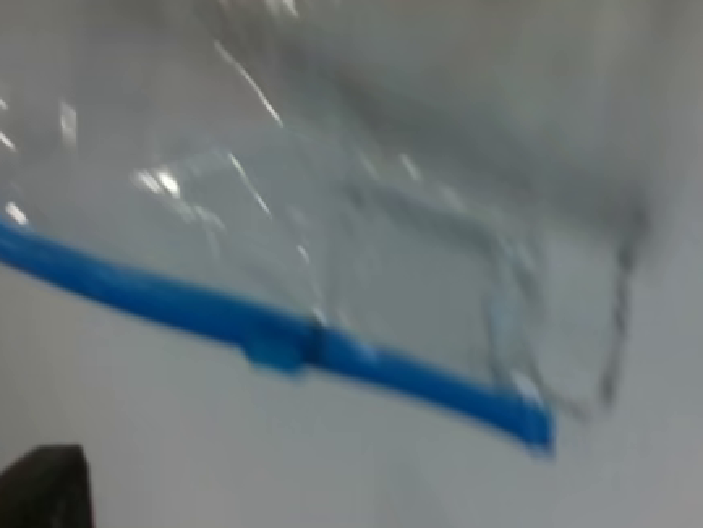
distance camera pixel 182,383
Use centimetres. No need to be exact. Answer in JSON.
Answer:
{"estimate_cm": 23}
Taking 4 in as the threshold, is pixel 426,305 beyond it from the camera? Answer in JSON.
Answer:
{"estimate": true}
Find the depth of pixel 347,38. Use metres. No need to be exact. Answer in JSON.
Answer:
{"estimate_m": 0.19}
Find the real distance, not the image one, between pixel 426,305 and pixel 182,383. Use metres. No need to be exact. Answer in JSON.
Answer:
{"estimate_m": 0.07}
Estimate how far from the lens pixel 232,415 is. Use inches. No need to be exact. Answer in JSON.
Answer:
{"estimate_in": 9}
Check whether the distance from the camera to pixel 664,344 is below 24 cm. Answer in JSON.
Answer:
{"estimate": true}
